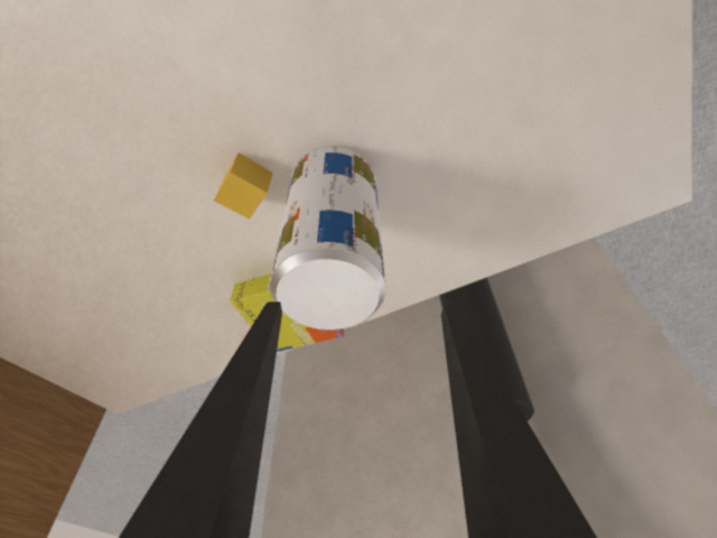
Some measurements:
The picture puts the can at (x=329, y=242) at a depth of 21.3 centimeters.
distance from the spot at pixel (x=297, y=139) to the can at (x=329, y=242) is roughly 11.7 centimeters
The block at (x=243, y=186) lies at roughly 28.6 centimeters from the camera.
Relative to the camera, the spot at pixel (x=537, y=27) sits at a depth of 24.7 centimeters.
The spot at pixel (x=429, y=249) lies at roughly 36.7 centimeters from the camera.
